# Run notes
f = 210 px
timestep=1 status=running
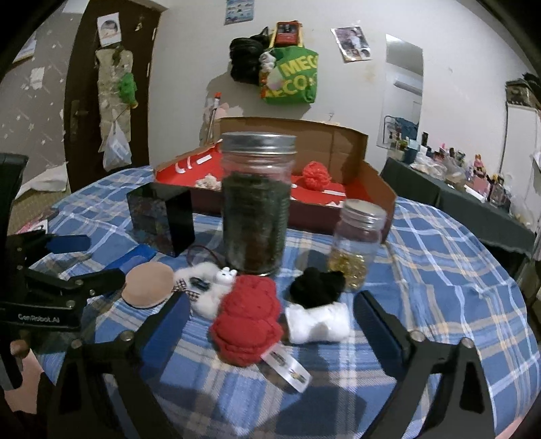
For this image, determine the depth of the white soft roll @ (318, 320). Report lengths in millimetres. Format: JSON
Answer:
{"answer_mm": 134}
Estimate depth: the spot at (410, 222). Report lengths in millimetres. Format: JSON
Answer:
{"answer_mm": 325}
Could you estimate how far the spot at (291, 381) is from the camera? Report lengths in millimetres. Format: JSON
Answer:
{"answer_mm": 95}
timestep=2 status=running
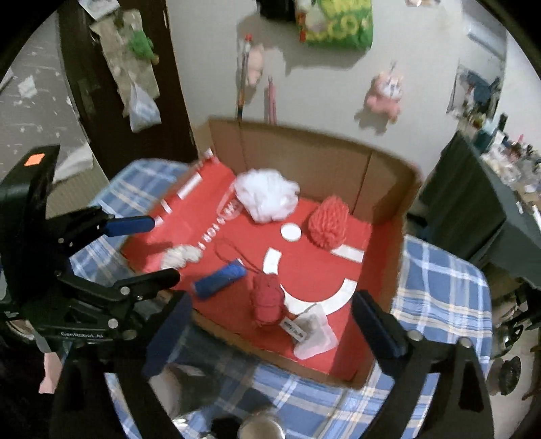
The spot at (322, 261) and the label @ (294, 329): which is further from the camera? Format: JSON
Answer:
{"answer": "spot at (322, 261)"}
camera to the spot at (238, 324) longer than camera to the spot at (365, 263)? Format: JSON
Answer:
{"answer": false}
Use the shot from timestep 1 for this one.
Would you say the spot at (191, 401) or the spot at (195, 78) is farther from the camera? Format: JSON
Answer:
{"answer": "spot at (195, 78)"}
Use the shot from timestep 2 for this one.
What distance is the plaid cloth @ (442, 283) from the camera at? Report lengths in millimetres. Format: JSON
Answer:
{"answer_mm": 248}
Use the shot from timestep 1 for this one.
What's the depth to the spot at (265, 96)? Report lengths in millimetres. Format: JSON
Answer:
{"answer_mm": 1003}
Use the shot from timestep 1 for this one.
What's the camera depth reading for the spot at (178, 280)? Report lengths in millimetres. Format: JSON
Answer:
{"answer_mm": 165}
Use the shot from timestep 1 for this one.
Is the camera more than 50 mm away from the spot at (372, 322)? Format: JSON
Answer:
{"answer": true}
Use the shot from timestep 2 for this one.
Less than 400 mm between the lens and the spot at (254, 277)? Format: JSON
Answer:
{"answer": true}
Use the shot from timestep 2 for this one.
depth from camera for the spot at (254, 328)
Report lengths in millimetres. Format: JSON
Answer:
{"answer_mm": 240}
